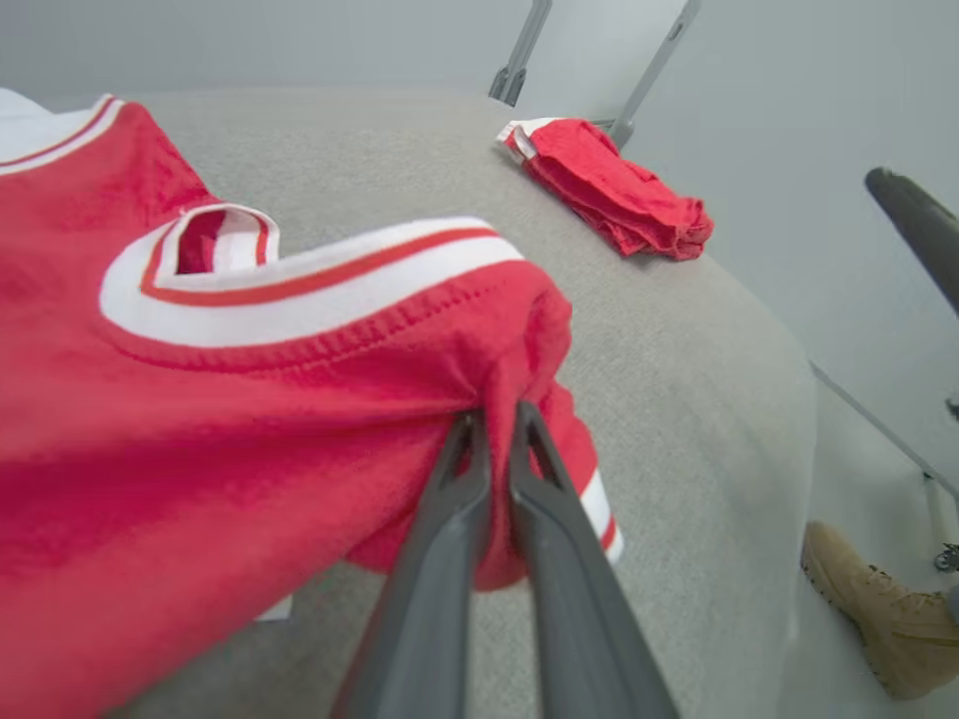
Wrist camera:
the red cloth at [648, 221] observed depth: 36.8 centimetres
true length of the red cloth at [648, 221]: 20.2 centimetres
